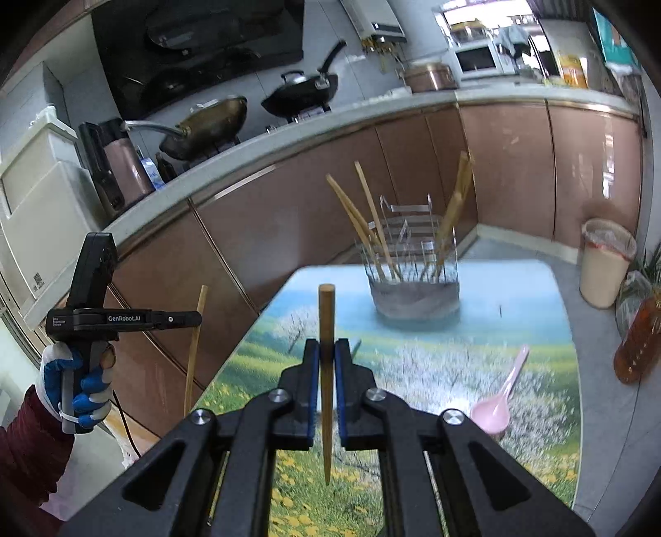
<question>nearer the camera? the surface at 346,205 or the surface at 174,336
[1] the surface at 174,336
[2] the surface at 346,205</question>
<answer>2</answer>
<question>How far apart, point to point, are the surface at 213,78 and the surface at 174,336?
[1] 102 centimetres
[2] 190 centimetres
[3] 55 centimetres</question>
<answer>1</answer>
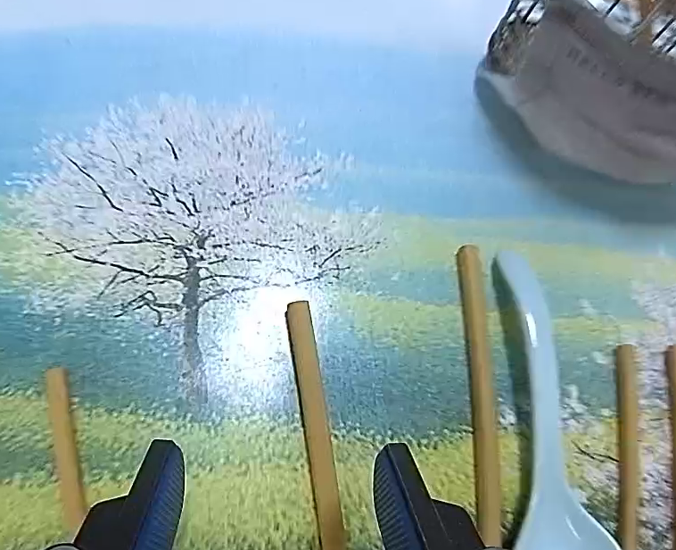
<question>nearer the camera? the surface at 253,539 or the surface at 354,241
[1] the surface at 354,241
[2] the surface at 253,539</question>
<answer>2</answer>
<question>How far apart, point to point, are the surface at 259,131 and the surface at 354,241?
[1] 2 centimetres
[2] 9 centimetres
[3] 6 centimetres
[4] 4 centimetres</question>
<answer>3</answer>
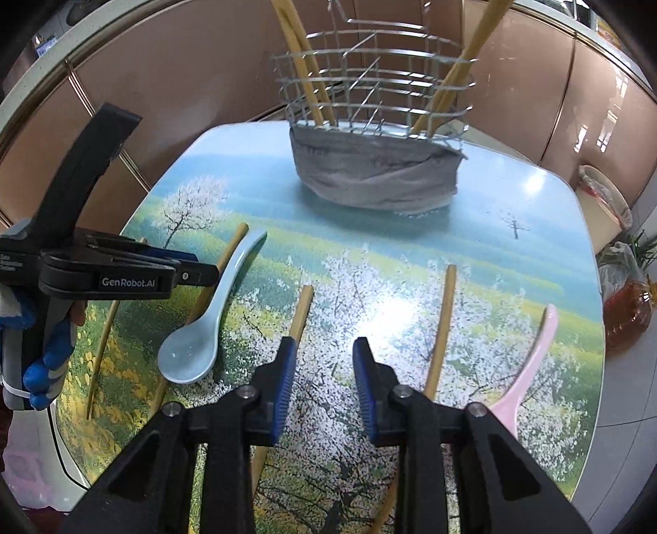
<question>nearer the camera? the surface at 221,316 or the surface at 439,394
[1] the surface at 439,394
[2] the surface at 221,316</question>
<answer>1</answer>
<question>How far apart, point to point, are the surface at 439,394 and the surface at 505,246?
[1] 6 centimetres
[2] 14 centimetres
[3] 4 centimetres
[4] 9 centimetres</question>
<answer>2</answer>
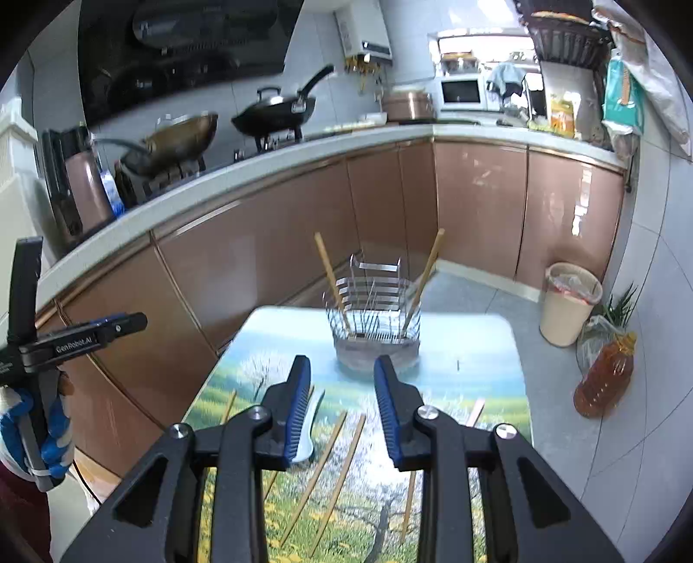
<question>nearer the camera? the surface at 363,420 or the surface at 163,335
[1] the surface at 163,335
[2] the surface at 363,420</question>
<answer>2</answer>
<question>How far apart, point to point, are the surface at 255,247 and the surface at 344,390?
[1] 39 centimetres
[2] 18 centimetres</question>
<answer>1</answer>
